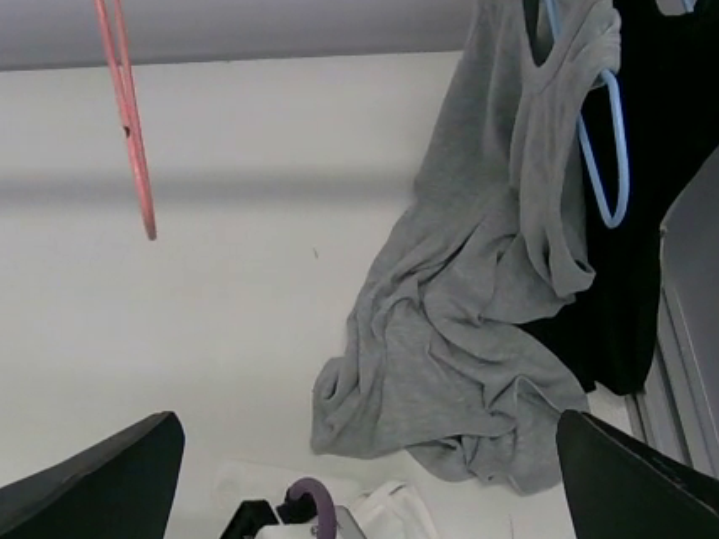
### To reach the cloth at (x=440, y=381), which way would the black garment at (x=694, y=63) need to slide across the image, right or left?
left

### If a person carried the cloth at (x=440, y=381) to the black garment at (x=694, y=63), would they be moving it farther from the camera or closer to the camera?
closer

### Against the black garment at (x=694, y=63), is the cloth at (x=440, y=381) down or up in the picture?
down

